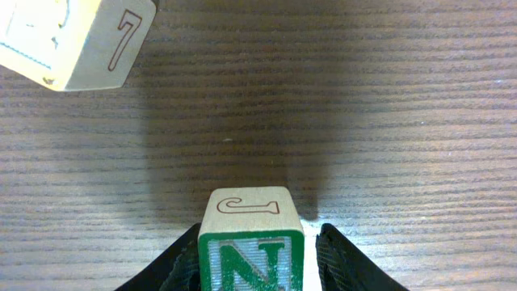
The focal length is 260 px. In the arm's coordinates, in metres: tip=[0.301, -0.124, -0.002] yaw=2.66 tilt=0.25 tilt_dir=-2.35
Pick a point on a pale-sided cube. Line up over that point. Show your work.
Pale-sided cube: pixel (250, 242)
Going straight down, the gripper lands at: (258, 238)
Error right in the picture ~ -0.003 m
Error up in the picture ~ 0.012 m
Picture right, in the arm's axes = (cos(yaw), sin(yaw)) = (cos(2.66), sin(2.66)) = (-0.886, 0.463)
Picture up, in the arm's axes = (-sin(yaw), cos(yaw)) = (-0.463, -0.886)
Move = error right * picture right + error up * picture up = -0.003 * (-0.886, 0.463) + 0.012 * (-0.463, -0.886) = (-0.003, -0.012) m
Goal = tip + move = (0.301, -0.124) + (-0.003, -0.012) = (0.298, -0.136) m
Length of the move = sqrt((-0.003)**2 + (-0.012)**2) = 0.012 m
Lined up to begin with (within 0.02 m)? 0.012 < 0.02, so yes
